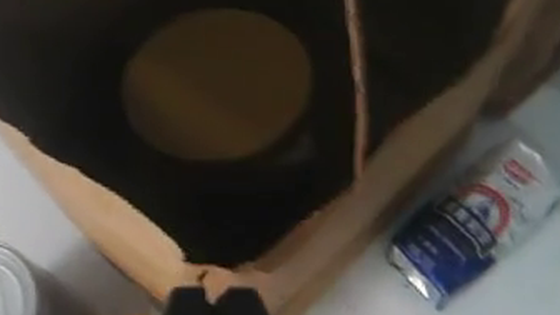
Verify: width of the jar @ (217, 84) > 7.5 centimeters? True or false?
true

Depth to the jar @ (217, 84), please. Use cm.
Somewhere near 39.4 centimeters.

